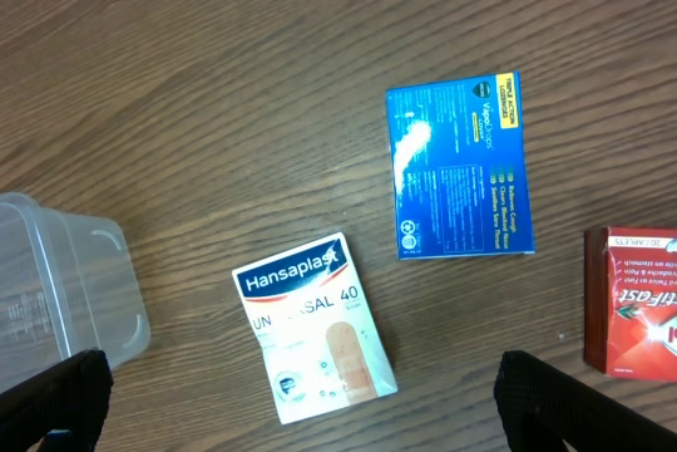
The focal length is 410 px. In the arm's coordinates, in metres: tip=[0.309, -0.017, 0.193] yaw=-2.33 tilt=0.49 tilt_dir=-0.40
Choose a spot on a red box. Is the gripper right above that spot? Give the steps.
Red box: pixel (642, 261)
Where the gripper would land: (346, 285)
Offset right in the image ~ 0.169 m
Offset up in the image ~ 0.018 m
Image right, in the arm's axes = (cos(yaw), sin(yaw)) = (cos(-2.33), sin(-2.33)) = (-0.688, -0.725)
Image up, in the arm's axes = (-sin(yaw), cos(yaw)) = (0.725, -0.688)
Move = offset right * image right + offset up * image up = 0.169 * (-0.688, -0.725) + 0.018 * (0.725, -0.688) = (-0.103, -0.135) m
Goal = tip + move = (0.309, -0.017) + (-0.103, -0.135) = (0.206, -0.152) m
Distance to move = sqrt((-0.103)**2 + (-0.135)**2) = 0.170 m
Lined up (within 0.02 m)? 0.170 >= 0.02, so no
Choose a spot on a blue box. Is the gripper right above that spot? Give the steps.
Blue box: pixel (464, 217)
Where the gripper would land: (346, 285)
Offset right in the image ~ 0.073 m
Offset up in the image ~ 0.044 m
Image right, in the arm's axes = (cos(yaw), sin(yaw)) = (cos(-2.33), sin(-2.33)) = (-0.688, -0.725)
Image up, in the arm's axes = (-sin(yaw), cos(yaw)) = (0.725, -0.688)
Move = offset right * image right + offset up * image up = 0.073 * (-0.688, -0.725) + 0.044 * (0.725, -0.688) = (-0.018, -0.083) m
Goal = tip + move = (0.309, -0.017) + (-0.018, -0.083) = (0.291, -0.100) m
Distance to move = sqrt((-0.018)**2 + (-0.083)**2) = 0.085 m
Lined up (within 0.02 m)? 0.085 >= 0.02, so no
